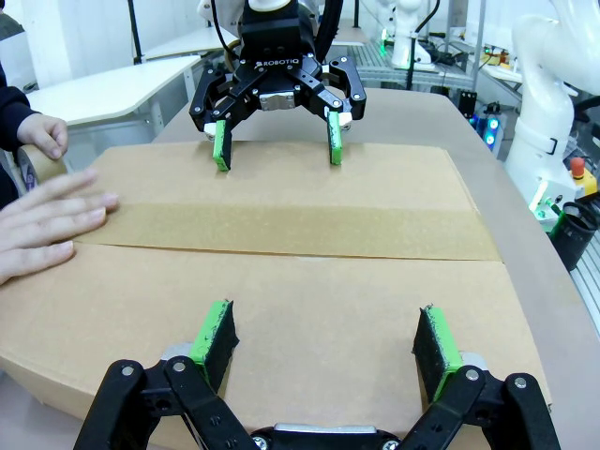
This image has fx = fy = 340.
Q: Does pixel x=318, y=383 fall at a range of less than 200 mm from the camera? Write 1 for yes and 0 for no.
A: 1
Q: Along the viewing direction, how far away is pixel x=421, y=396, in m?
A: Approximately 0.122 m.
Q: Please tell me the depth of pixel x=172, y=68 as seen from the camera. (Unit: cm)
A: I'd say 103.5 cm.
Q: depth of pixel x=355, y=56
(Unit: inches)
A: Depth: 63.3 in.
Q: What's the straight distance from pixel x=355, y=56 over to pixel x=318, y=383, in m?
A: Straight line: 1.790 m.
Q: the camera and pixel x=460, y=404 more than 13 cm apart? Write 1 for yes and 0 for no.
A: 0
